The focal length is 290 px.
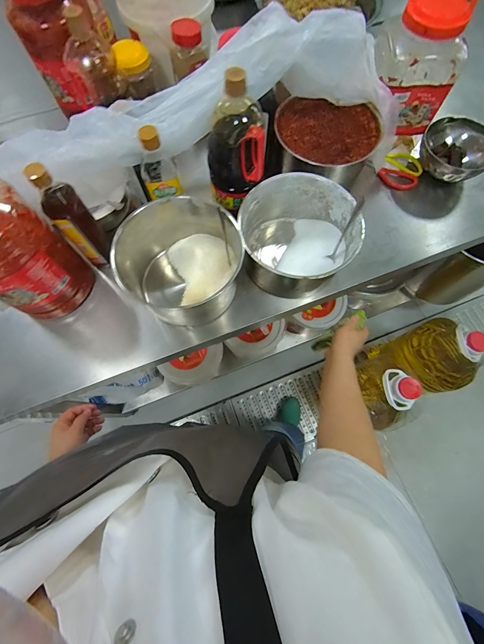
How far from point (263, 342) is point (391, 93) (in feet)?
2.419

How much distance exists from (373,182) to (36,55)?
0.813 metres

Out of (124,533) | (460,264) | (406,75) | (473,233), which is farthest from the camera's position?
(460,264)

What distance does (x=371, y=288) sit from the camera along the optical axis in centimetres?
103.8

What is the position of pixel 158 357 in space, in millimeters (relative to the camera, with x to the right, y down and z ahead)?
(-172, 73, 592)

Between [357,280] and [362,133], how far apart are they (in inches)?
13.28

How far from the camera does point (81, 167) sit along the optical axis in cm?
51.5

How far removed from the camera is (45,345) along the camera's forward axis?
0.610m

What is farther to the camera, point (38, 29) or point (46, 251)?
point (38, 29)

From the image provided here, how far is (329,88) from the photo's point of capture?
1.964ft

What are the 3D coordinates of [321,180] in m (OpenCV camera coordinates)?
(0.159, -0.285, 0.577)

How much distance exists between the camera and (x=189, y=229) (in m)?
0.655

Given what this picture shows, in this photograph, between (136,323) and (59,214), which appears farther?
(136,323)

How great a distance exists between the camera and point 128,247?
0.575 m

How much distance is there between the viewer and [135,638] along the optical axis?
0.132m

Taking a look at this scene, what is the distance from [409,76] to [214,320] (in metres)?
0.644

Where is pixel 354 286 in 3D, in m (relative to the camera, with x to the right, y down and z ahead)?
(0.256, -0.081, 0.653)

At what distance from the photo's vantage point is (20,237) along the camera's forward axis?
0.442 meters

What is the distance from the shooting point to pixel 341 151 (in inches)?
26.93

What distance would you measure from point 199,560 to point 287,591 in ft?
0.168

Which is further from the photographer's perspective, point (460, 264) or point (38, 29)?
point (460, 264)

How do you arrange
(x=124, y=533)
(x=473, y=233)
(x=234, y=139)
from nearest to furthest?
(x=124, y=533) → (x=234, y=139) → (x=473, y=233)

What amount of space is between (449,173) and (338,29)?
38.9cm
